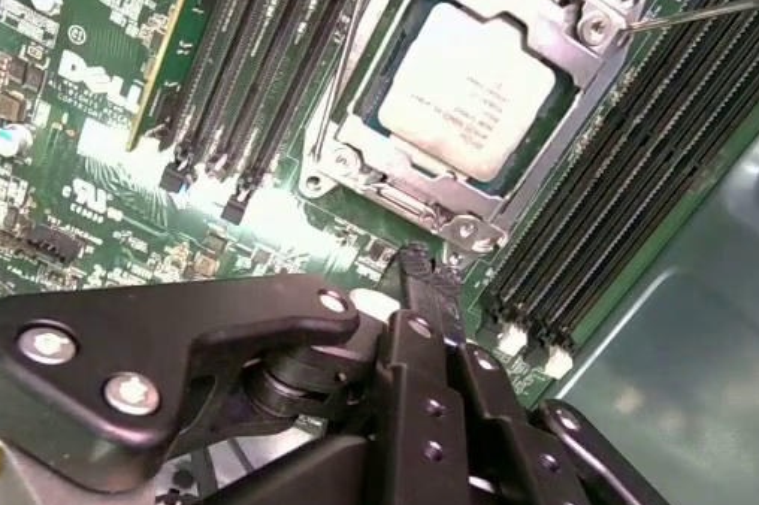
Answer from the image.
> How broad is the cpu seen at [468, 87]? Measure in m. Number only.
0.043
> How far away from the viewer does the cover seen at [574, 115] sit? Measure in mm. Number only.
185
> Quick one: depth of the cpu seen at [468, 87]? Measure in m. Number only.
0.176
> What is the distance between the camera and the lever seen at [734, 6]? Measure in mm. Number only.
134
